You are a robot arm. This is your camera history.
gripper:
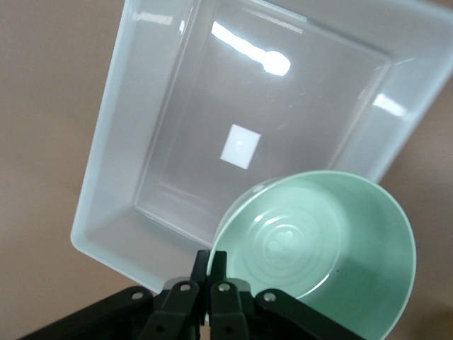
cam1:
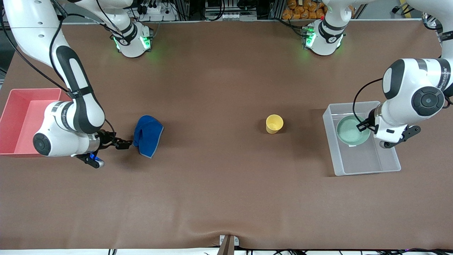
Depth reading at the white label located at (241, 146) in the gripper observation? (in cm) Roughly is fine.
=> 33 cm or so.
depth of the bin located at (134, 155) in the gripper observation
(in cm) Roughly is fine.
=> Depth: 34 cm.
